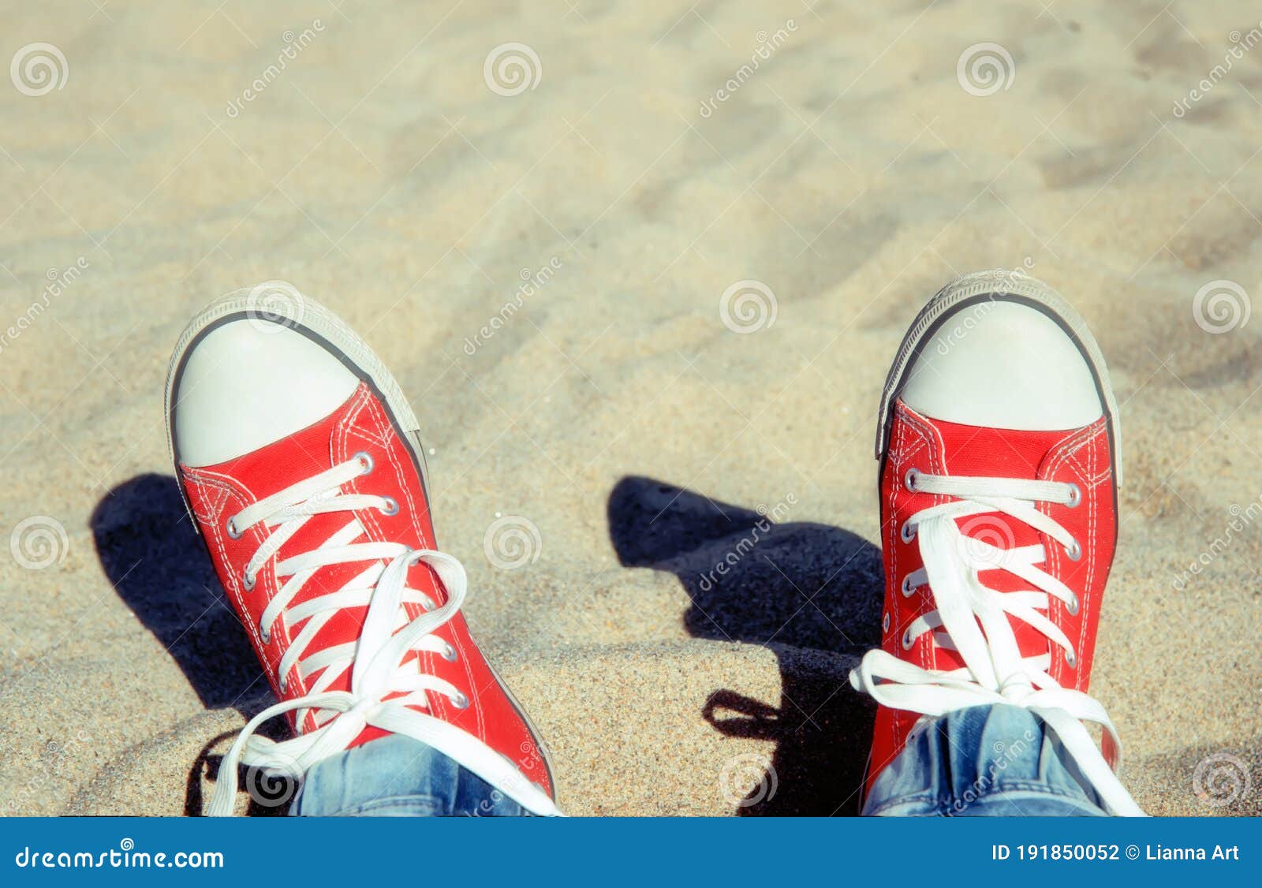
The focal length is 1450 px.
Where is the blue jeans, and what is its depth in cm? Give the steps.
Position in the image: (902, 789)
Edges: (303, 789), (1073, 770)
Span in pixels = sqrt((1073 - 303)**2 + (789 - 770)**2) = 770 px
Physical span ~ 26.5 cm
Depth = focal length * physical span / span in pixels = 1450 * 26.5 / 770 = 49.9 cm
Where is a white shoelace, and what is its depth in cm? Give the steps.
Position in the image: (364, 651)
Edges: (296, 484), (535, 812)
Span in pixels = sqrt((535 - 296)**2 + (812 - 484)**2) = 406 px
Physical span ~ 15.5 cm
Depth = focal length * physical span / span in pixels = 1450 * 15.5 / 406 = 55.4 cm
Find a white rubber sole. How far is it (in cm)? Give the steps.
Position in the image: (350, 357)
Edges: (237, 292), (554, 789)
Span in pixels = sqrt((554 - 237)**2 + (789 - 292)**2) = 589 px
Physical span ~ 26.2 cm
Depth = focal length * physical span / span in pixels = 1450 * 26.2 / 589 = 64.5 cm
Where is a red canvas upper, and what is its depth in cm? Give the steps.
Position in the image: (380, 527)
Edges: (255, 452), (550, 792)
Span in pixels = sqrt((550 - 255)**2 + (792 - 452)**2) = 450 px
Physical span ~ 19.2 cm
Depth = focal length * physical span / span in pixels = 1450 * 19.2 / 450 = 61.9 cm
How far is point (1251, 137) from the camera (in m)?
0.829
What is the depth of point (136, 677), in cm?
60.6
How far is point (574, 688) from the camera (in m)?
0.568
